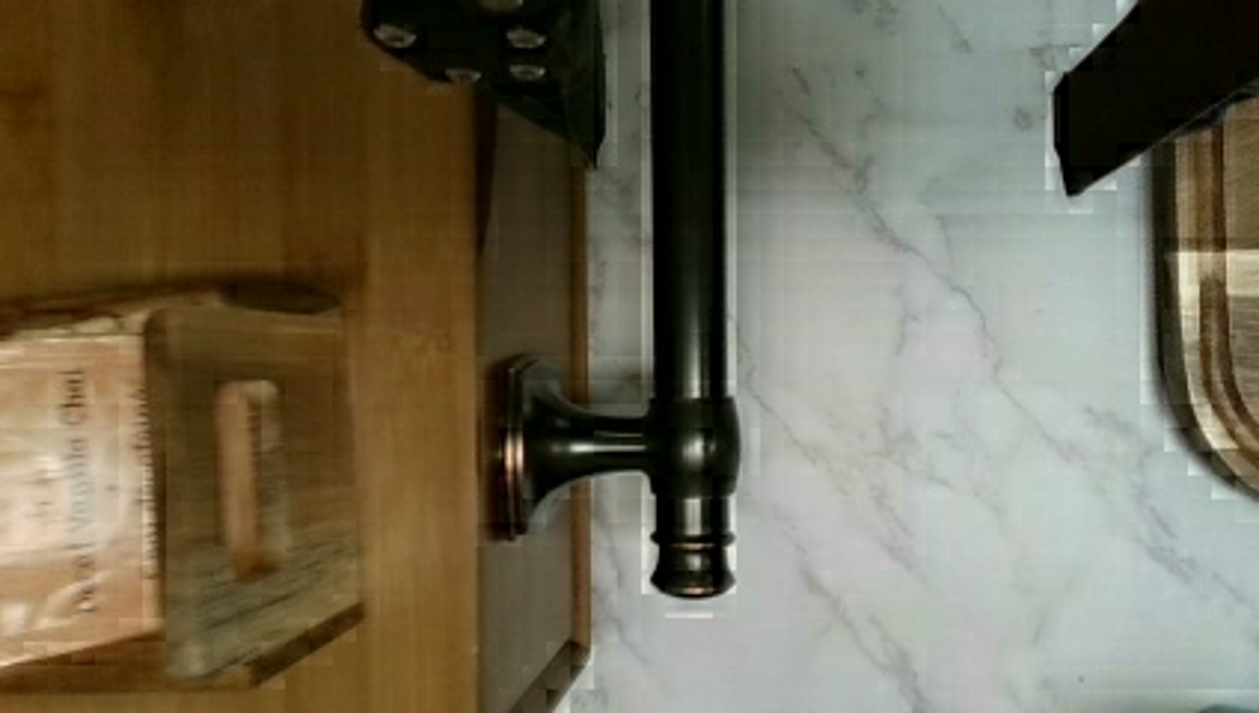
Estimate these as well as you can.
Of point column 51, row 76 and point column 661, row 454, point column 661, row 454 is lower.
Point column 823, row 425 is 0 centimeters above the countertop.
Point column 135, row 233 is 12 centimeters above the countertop.
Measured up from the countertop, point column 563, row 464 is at 9 centimeters.
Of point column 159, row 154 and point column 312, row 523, point column 312, row 523 is higher.
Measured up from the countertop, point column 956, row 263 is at 0 centimeters.
